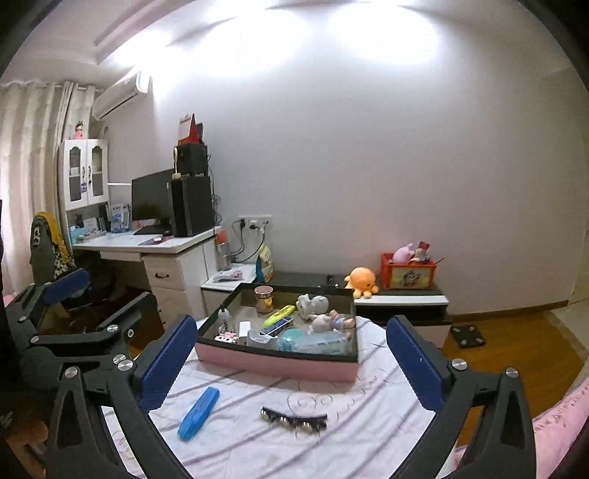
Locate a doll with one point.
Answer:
(331, 321)

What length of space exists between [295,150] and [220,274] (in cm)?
90.6

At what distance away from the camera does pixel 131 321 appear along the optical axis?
0.353 feet

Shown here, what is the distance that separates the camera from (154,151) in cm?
151.8

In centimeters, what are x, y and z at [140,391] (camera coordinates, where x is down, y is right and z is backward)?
(4.9, -5.3, -5.6)

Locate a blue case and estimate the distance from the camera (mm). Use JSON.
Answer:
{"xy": [199, 412], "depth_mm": 240}

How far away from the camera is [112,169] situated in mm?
1681

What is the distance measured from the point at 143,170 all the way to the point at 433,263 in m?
2.31

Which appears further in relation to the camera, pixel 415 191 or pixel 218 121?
pixel 218 121

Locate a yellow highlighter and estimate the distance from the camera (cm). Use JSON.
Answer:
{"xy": [279, 315], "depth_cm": 48.3}

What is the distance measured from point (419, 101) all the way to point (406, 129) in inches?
9.56

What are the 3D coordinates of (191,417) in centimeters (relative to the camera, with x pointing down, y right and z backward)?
(22.4, -13.3, -22.8)

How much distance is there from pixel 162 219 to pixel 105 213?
1.01 meters

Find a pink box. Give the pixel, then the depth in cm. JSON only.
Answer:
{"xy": [276, 361], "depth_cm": 32.1}

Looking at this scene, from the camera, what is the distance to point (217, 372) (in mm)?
334

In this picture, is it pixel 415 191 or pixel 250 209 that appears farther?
pixel 250 209

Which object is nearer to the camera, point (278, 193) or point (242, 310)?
point (242, 310)

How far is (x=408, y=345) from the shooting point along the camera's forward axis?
8.5cm

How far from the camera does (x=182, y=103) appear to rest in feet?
4.44

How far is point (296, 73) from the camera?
1148 millimetres

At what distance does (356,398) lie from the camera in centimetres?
27.4
